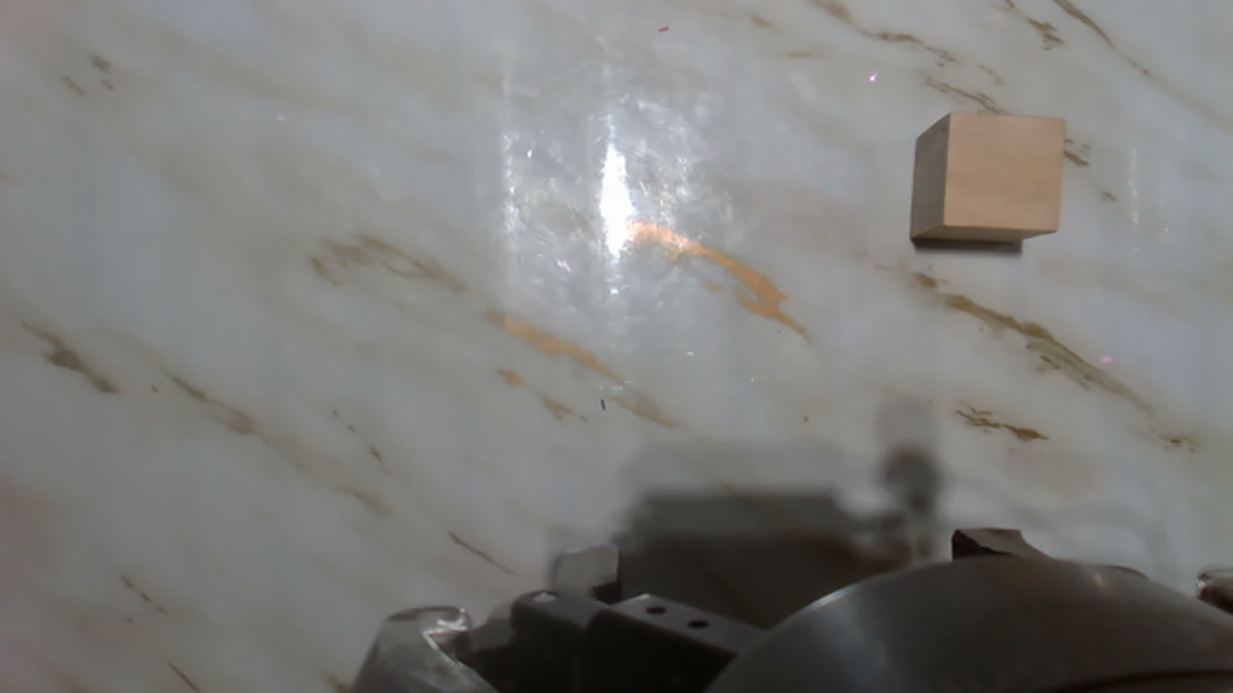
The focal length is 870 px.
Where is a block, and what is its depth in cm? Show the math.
Position in the image: (987, 179)
Edge pixels: (913, 175), (1061, 183)
Size in the image = sqrt((1061 - 913)^2 + (183 - 175)^2) = 148 px
True size ≈ 6.3 cm
Distance from the camera = focal length * true size / size in the image = 870 * 6.3 / 148 = 37.0 cm
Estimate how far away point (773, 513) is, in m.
0.428
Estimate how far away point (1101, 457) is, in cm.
42.7
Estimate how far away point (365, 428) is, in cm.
42.7
